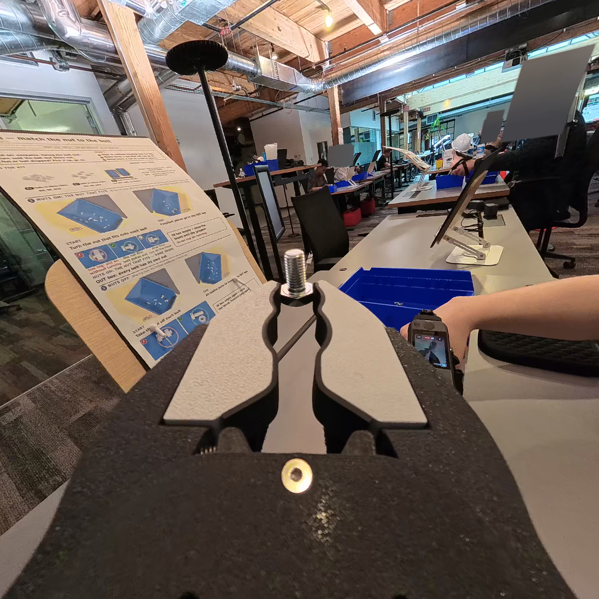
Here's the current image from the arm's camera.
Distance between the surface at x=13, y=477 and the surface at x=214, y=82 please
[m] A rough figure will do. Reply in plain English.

Just about 5.9 metres.

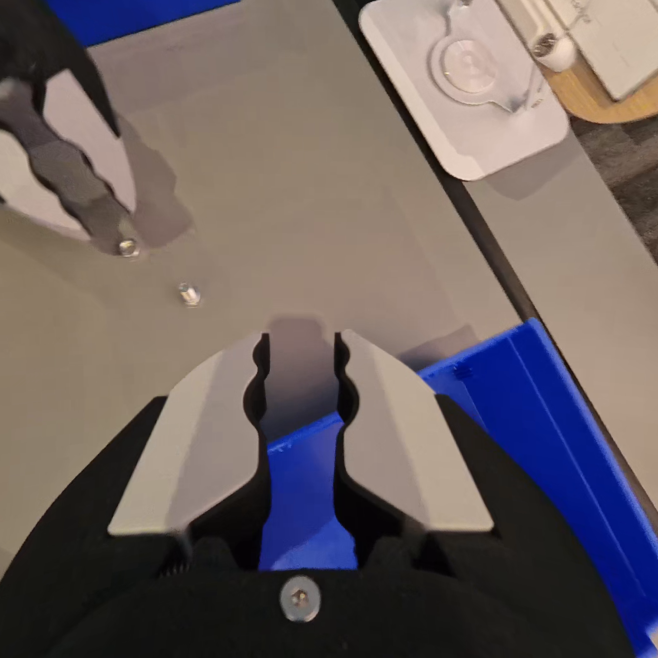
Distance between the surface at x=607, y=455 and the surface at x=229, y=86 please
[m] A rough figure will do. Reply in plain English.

Just about 0.4 metres.

